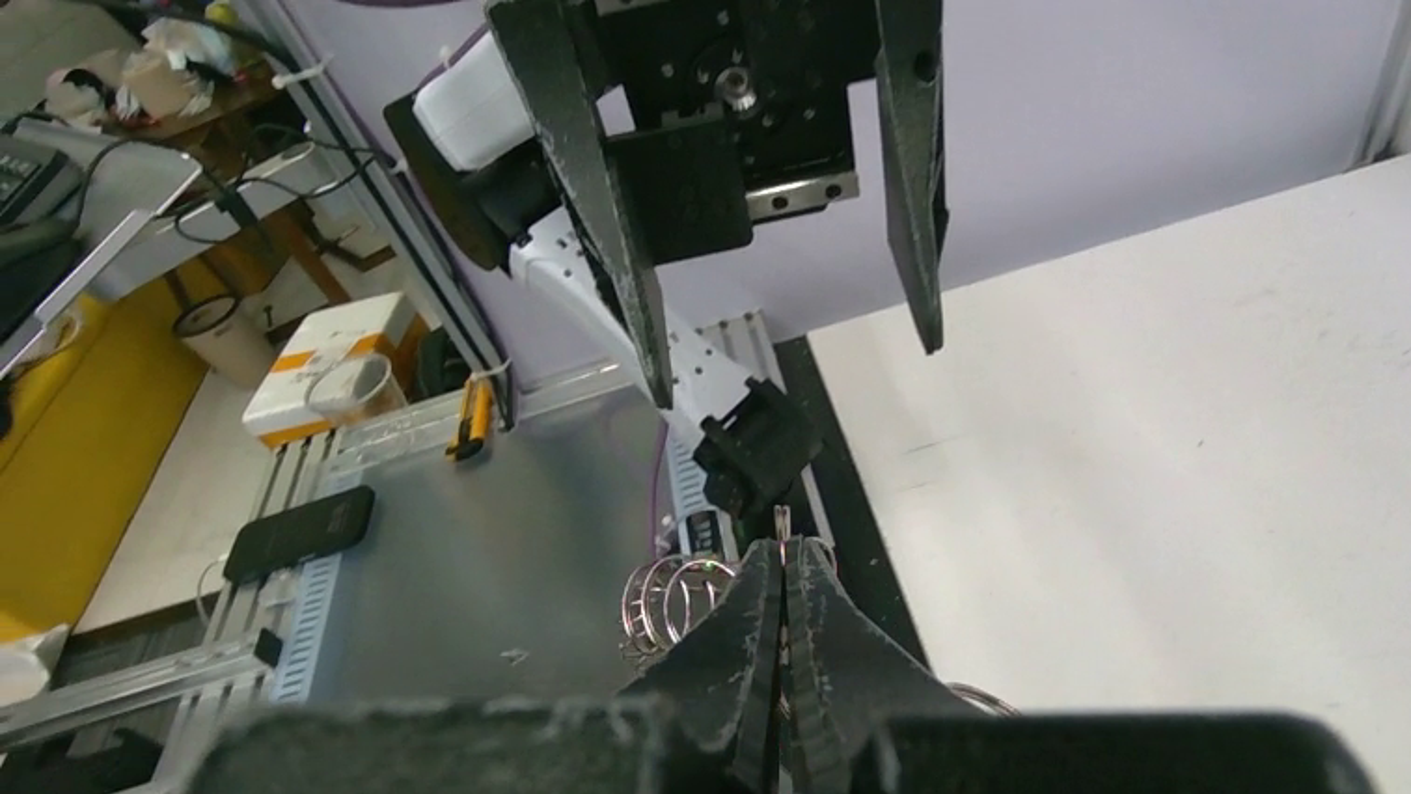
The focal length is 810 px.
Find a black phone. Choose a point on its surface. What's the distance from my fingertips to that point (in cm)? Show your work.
Where the fingertips would meet: pixel (784, 550), depth ≈ 14.9 cm
Black phone: pixel (321, 526), depth ≈ 79.5 cm
Forward = object depth - fingertip depth = 79.5 - 14.9 = 64.6 cm
Right of the fingertips ≈ -46.7 cm
Down from the fingertips ≈ 5.4 cm
Distance = √(forward² + right² + down²) = √(64.6² + (-46.7)² + 5.4²) = 79.9 cm
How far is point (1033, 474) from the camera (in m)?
0.666
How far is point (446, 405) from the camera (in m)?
0.902
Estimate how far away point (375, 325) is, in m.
1.322
